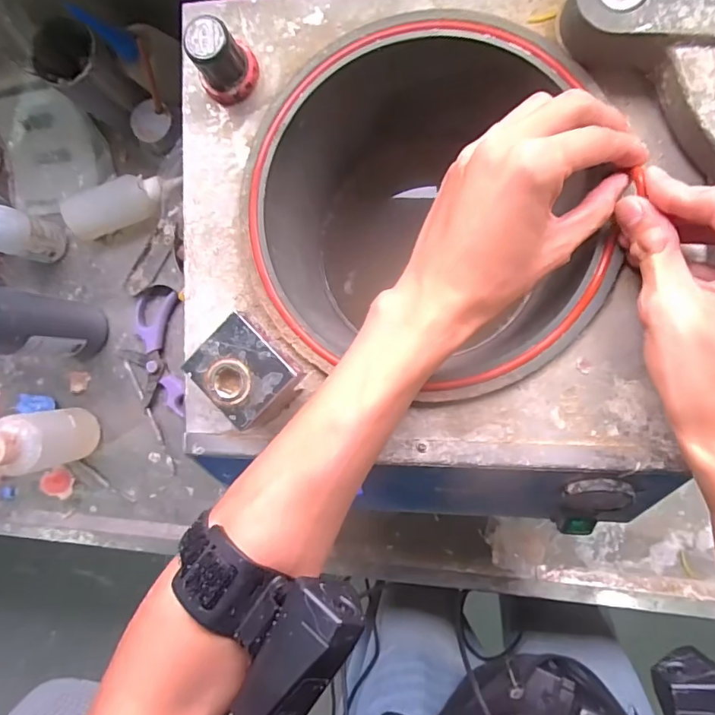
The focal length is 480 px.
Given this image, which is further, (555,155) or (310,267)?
(310,267)

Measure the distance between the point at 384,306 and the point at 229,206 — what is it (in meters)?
0.14

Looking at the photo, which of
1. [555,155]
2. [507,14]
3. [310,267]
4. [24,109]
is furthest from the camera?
[24,109]

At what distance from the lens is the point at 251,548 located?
22.4 centimetres

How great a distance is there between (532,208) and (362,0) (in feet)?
0.62

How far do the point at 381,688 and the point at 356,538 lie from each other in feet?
0.52

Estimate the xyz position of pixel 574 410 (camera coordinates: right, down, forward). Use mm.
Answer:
(127, 31, 279)

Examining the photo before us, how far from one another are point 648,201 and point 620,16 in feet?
0.31

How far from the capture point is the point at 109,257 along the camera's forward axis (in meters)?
0.60

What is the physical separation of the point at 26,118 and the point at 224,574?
643mm

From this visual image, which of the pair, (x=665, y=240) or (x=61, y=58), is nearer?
(x=665, y=240)

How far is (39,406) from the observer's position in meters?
0.59

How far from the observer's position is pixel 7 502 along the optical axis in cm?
62.0

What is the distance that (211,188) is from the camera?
316 mm

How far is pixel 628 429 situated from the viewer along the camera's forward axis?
27.5cm

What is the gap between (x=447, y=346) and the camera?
0.795ft

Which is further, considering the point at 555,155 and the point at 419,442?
the point at 419,442

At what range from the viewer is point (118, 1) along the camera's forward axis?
1.688 ft

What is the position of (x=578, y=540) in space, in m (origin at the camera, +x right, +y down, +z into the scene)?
(0.235, 0.194, 0.505)

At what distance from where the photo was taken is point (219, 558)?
8.73 inches

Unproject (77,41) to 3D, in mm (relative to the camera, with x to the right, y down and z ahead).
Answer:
(-274, -309, 474)

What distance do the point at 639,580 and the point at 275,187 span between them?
516 mm

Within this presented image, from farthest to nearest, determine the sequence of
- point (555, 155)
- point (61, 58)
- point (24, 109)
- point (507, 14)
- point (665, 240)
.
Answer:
point (24, 109), point (61, 58), point (507, 14), point (665, 240), point (555, 155)
